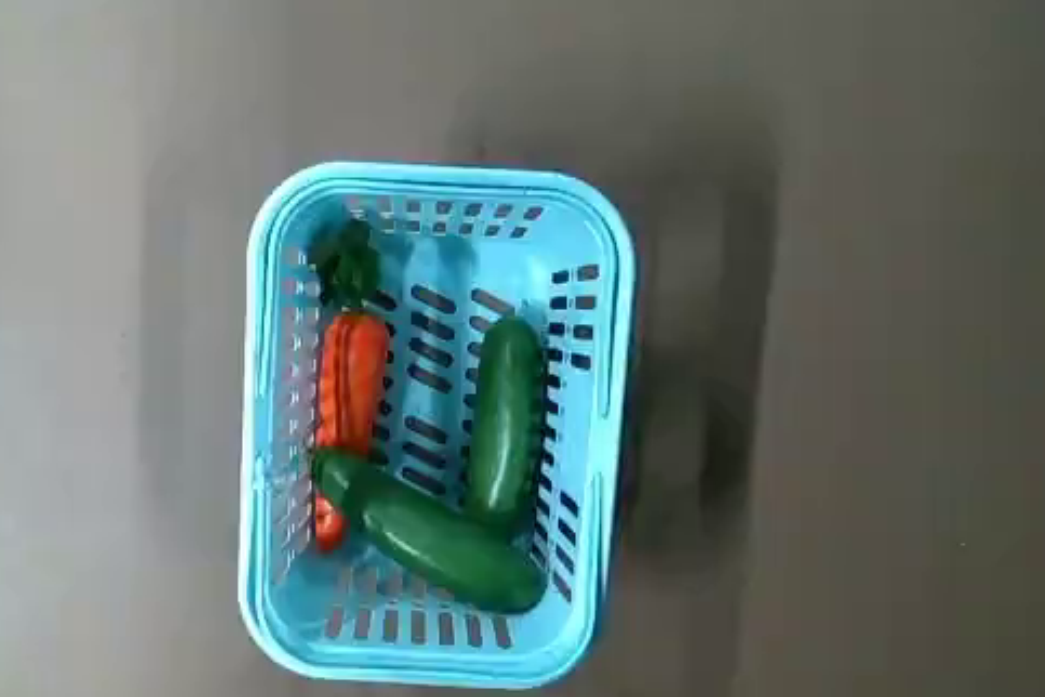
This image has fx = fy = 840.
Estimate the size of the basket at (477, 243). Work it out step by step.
Real size ≈ 27.2 cm
Edges: (419, 683), (447, 167)
Apparent size = √((447 − 419)² + (683 − 167)²) = 517 px
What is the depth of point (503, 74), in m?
0.559
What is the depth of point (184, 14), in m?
0.556
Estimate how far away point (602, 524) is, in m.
0.449
